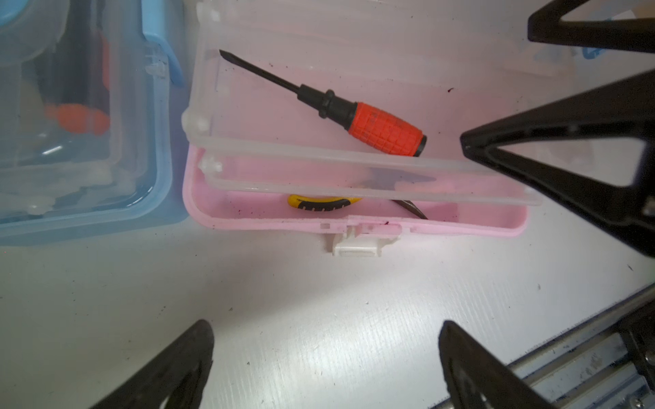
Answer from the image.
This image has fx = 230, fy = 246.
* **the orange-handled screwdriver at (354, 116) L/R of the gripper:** Right.
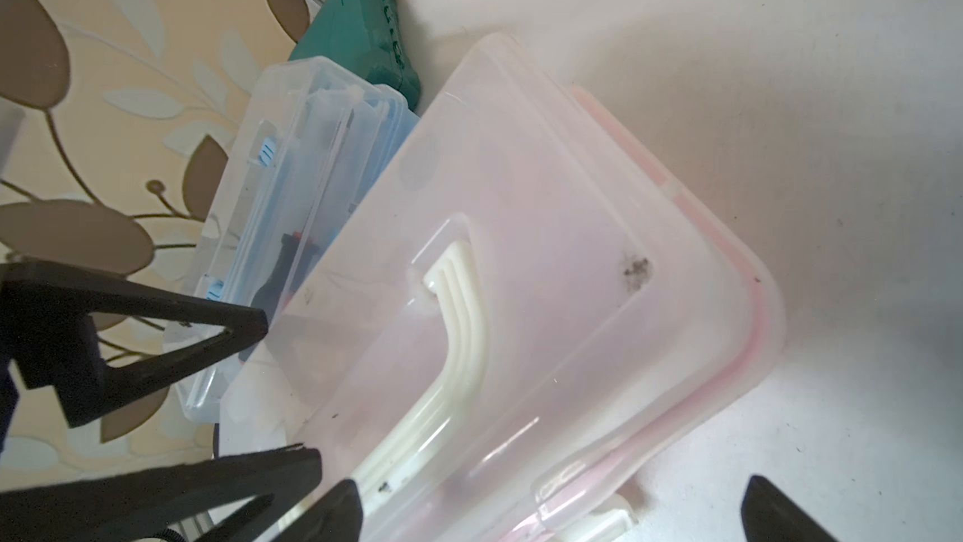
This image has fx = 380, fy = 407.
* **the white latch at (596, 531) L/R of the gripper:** Right.
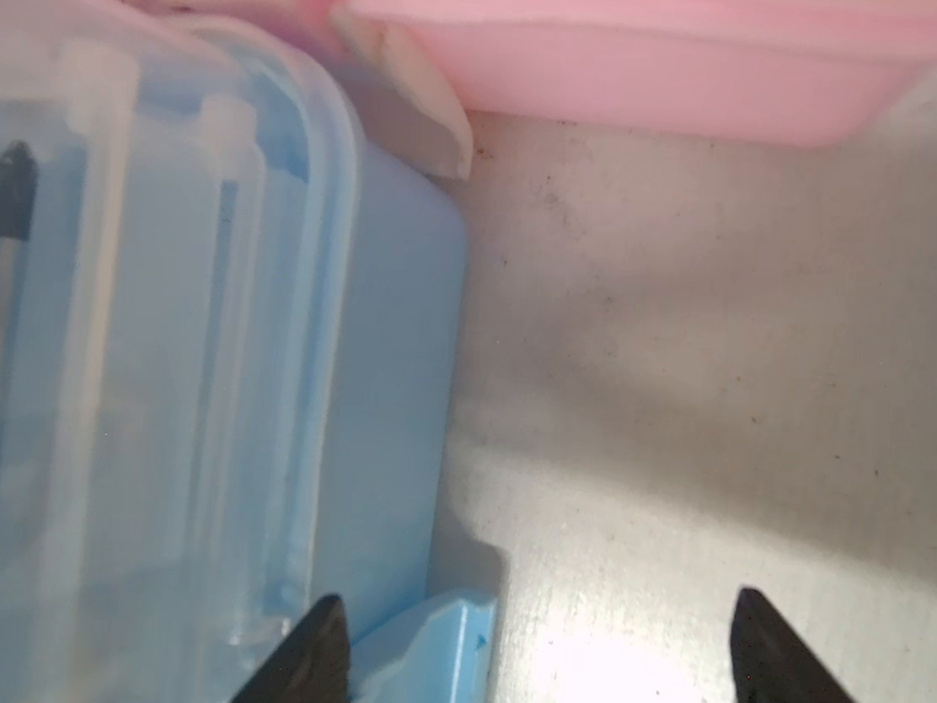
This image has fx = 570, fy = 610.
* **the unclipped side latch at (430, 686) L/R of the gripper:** Left.
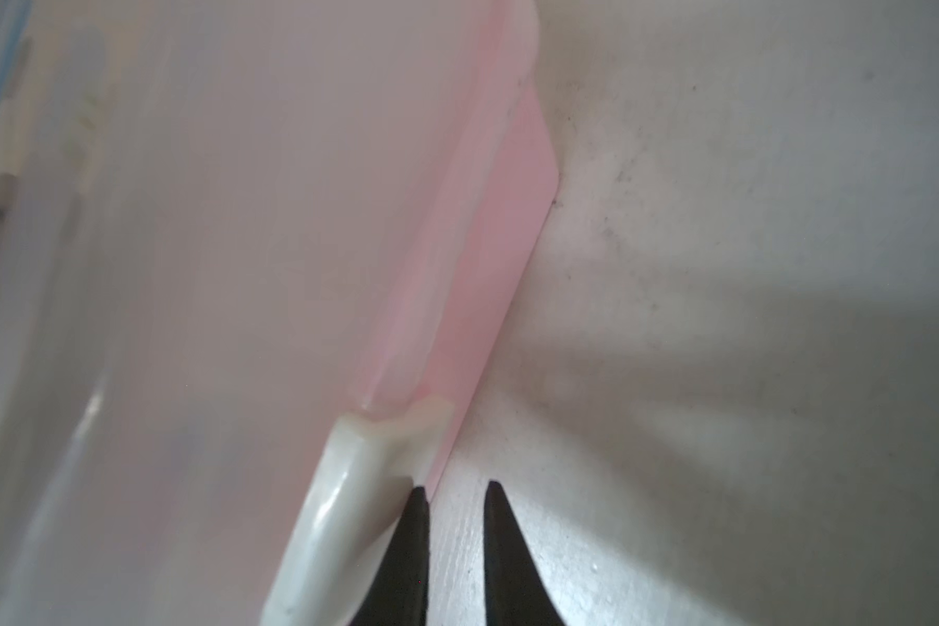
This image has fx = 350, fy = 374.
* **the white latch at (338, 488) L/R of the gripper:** Left.
